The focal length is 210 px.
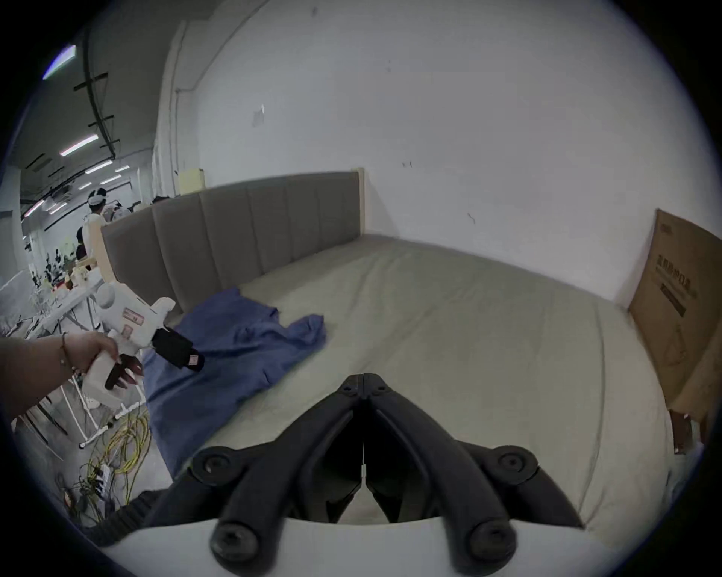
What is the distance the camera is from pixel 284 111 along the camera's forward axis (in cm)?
114.2

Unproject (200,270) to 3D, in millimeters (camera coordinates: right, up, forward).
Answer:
(-504, 59, 546)

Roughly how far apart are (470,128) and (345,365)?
98.2cm

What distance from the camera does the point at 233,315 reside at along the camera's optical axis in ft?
1.666

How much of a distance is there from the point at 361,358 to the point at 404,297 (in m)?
0.247

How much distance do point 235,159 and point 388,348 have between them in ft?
8.014

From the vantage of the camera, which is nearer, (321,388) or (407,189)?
(321,388)

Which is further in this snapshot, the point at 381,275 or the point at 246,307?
the point at 381,275

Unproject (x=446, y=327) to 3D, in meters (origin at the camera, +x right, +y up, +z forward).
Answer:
(0.198, -0.088, 0.462)

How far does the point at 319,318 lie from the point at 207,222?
18.27 inches

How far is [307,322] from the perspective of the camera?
0.466 metres

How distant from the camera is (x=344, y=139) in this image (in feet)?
3.334

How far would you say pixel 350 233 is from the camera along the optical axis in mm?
1095

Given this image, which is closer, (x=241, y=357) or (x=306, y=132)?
(x=241, y=357)

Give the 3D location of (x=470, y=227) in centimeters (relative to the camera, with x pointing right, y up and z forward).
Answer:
(48.9, 27.5, 85.1)

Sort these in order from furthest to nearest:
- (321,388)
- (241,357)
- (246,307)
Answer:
(246,307) > (241,357) > (321,388)

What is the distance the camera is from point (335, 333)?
0.457 metres

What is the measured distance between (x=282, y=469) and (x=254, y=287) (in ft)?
2.292

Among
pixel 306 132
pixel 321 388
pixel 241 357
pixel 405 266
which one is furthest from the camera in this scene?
pixel 306 132

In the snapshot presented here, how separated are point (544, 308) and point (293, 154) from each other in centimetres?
165.1

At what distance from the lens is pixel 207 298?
58.5cm

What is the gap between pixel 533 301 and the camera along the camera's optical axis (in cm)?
53.0

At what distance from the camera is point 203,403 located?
274 mm
